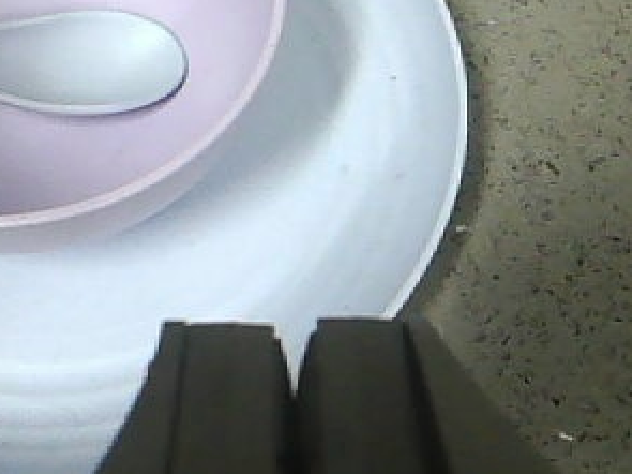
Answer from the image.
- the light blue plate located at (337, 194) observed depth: 29.5 cm.
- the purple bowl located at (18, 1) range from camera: 31.2 cm.
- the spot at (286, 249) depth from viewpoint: 28.8 cm.
